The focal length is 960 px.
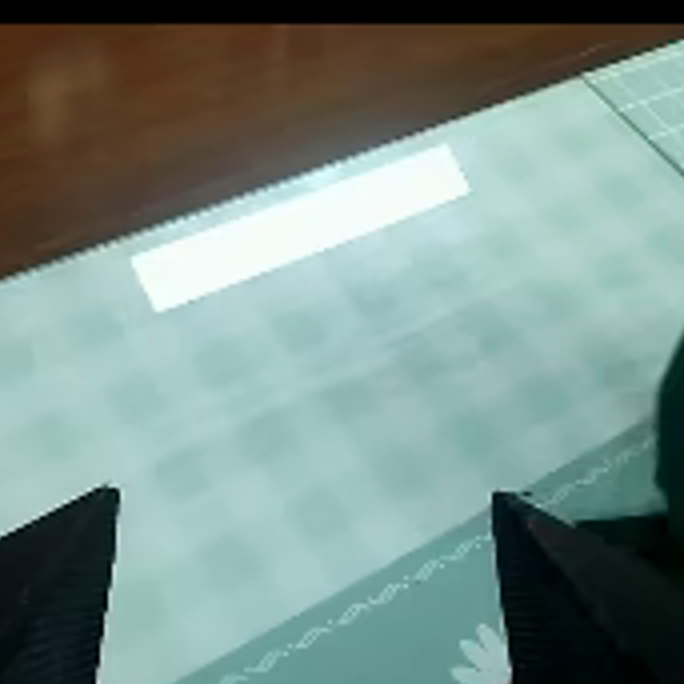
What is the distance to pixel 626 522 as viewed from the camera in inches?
29.95

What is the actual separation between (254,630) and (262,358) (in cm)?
23.2

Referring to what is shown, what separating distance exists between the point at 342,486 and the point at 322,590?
0.285 feet

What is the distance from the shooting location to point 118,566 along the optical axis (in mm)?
679

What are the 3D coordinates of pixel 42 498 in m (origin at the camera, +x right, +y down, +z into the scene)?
(-0.221, 0.115, 0.701)

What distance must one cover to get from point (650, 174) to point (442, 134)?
0.721ft

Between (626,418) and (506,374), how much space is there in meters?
0.108

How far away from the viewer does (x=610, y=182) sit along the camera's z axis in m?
0.991

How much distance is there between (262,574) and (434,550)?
0.132m

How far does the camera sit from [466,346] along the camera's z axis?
0.843 m

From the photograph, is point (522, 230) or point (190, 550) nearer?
point (190, 550)

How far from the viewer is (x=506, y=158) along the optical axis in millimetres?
991

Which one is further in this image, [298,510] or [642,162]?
[642,162]

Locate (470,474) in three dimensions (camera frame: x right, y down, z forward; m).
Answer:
(0.102, 0.106, 0.769)

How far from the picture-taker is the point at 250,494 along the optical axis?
72.8cm

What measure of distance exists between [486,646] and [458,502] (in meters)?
0.115

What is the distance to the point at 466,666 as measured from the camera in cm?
67.8

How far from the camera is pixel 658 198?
988 millimetres

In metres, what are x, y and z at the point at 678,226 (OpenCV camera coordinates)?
(0.334, -0.115, 0.970)

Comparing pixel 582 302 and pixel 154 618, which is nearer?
pixel 154 618

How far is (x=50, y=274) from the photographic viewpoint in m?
0.821
